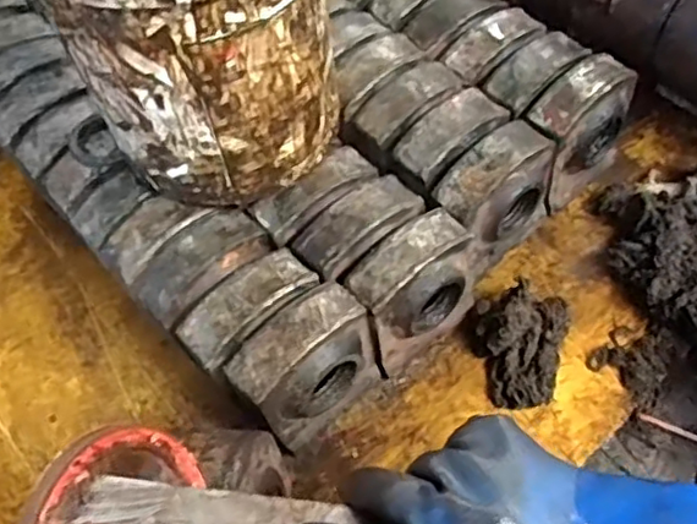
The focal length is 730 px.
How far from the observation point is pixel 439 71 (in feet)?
3.258

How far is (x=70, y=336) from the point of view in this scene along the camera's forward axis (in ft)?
3.366

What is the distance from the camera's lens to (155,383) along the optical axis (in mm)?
976

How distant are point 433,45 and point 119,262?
0.503 metres

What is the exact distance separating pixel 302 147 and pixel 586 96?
372mm

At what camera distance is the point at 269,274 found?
0.829m

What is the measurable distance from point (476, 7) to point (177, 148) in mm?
495

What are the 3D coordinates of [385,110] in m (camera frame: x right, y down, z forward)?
(0.049, -0.192, 0.946)

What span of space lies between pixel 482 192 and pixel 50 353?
2.000 feet

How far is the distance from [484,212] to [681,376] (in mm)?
338

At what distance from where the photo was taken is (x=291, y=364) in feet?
2.510

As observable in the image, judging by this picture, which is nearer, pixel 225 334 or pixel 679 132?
pixel 225 334

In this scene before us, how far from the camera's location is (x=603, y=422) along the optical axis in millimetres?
869

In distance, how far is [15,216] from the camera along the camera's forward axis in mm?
1147

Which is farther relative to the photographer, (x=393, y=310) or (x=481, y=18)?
(x=481, y=18)

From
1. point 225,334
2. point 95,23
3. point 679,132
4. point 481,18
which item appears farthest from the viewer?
point 679,132

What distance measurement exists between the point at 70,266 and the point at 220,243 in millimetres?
348

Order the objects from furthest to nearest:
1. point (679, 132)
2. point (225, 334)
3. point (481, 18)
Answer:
1. point (679, 132)
2. point (481, 18)
3. point (225, 334)

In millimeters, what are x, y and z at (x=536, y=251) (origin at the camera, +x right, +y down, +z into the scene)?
(269, -15, 1029)

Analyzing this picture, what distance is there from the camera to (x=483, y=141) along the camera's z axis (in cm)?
90.2

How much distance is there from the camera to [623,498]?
35.6 cm

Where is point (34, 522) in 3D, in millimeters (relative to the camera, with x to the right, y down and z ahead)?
(-168, 140, 405)

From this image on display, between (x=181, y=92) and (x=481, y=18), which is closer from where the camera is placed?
(x=181, y=92)
